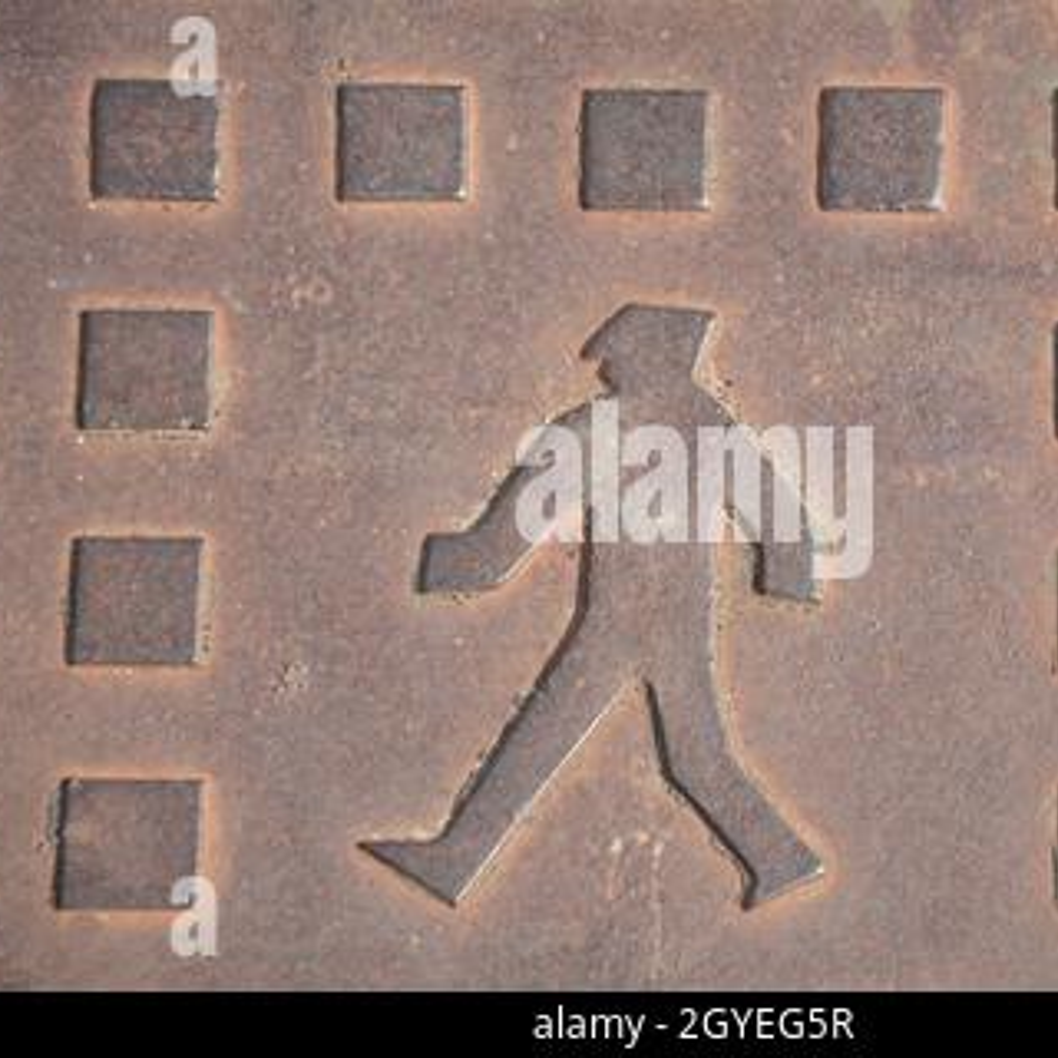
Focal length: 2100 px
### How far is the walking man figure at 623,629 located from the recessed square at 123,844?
10.6 centimeters

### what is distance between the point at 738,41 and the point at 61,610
17.5 centimeters

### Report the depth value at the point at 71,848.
41.0 centimeters

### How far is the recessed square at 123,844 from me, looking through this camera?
41.0 centimeters

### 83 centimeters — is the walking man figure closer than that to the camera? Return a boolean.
true

